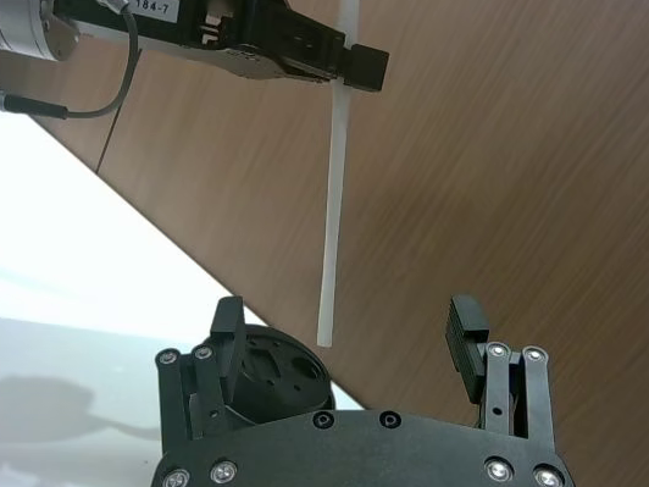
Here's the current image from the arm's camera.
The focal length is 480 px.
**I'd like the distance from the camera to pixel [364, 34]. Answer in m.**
0.468 meters.

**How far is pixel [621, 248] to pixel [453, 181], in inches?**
5.6 inches.

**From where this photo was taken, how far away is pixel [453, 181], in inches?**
17.0 inches.

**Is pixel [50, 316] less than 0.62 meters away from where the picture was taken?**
Yes.

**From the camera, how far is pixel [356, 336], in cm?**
47.9 centimeters.

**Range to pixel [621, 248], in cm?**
37.1 centimeters.

